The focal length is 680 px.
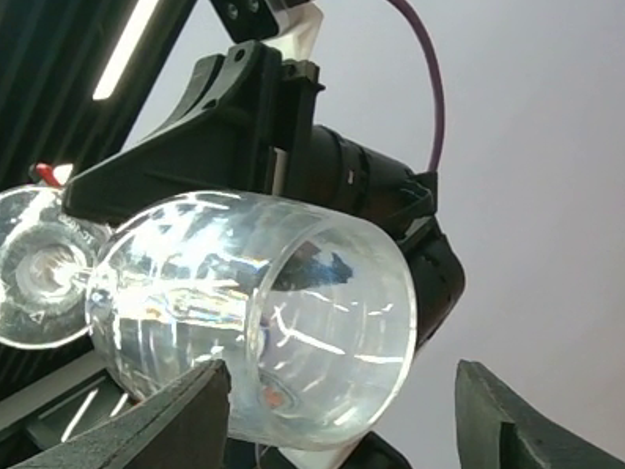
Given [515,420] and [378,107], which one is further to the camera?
[378,107]

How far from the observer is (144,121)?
99.1cm

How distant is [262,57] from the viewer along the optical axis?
0.340m

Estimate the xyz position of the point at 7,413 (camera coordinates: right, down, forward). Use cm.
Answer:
(-186.7, 110.6, 423.0)

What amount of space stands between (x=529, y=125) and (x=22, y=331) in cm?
62.1

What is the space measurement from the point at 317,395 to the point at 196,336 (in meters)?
0.039

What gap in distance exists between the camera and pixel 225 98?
0.330m

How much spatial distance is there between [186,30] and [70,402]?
3.899 m

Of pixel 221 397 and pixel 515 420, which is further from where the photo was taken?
pixel 221 397

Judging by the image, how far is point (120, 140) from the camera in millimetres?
3374

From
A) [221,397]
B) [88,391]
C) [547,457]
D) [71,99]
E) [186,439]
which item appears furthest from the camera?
[88,391]

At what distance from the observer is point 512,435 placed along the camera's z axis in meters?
0.092

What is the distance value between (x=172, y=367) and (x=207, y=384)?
0.249ft

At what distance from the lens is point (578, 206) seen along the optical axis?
75.8 centimetres

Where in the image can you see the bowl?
(258, 313)

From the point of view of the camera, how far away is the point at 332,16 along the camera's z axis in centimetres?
82.7

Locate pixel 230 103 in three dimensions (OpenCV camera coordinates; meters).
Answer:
(-0.038, -0.062, 0.332)

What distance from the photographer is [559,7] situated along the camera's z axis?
0.717 meters
